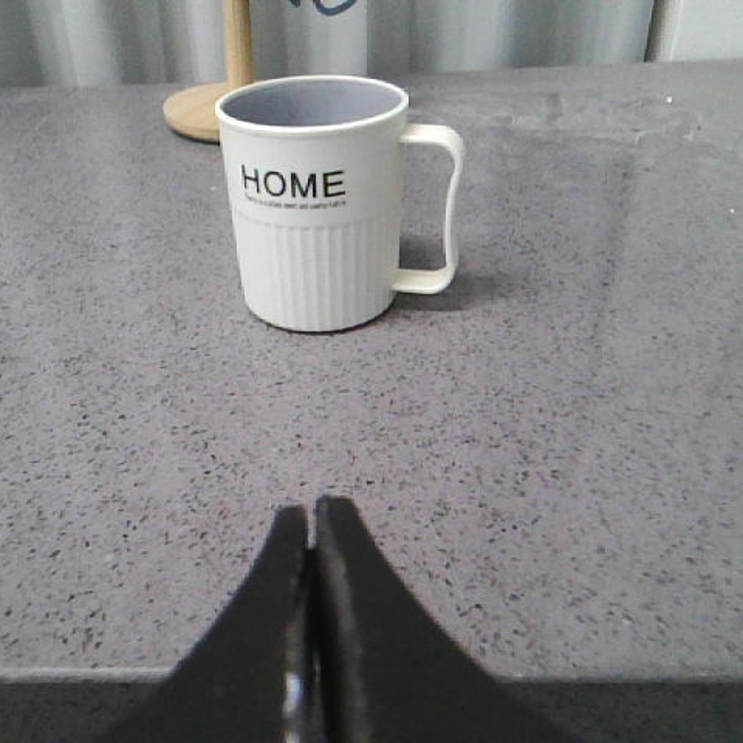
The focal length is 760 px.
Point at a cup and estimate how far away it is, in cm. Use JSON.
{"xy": [310, 143], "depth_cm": 30.2}
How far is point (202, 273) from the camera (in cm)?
41.2
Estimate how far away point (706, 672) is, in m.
0.210
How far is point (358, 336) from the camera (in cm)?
35.5
